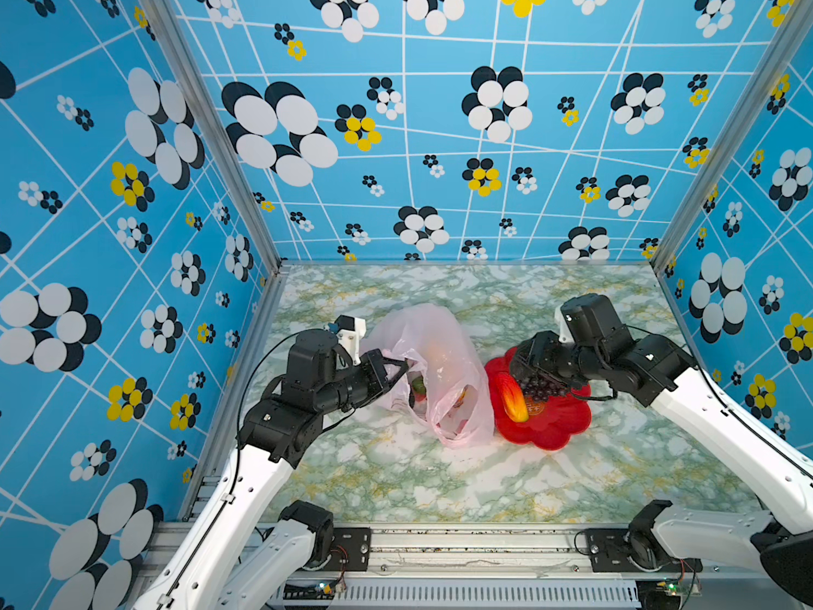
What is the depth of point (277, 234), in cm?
119.3
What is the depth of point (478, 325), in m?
1.087
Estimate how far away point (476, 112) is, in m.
0.923
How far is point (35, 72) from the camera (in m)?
0.548
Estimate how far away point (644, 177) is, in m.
1.043
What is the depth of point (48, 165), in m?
0.569
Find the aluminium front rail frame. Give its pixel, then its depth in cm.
(412, 567), 74.0 cm
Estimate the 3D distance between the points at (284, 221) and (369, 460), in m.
0.712
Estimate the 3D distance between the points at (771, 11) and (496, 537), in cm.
113.2
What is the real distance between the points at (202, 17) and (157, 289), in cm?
53.6
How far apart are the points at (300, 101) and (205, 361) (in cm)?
62.9
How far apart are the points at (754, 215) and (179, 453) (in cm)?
134.6
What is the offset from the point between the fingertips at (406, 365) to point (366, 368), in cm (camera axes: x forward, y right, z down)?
-8.7, -5.5, -0.8
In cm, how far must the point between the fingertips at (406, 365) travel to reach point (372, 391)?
10.4
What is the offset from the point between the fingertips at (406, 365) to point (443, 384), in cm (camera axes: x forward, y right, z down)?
10.5, 6.8, 5.6
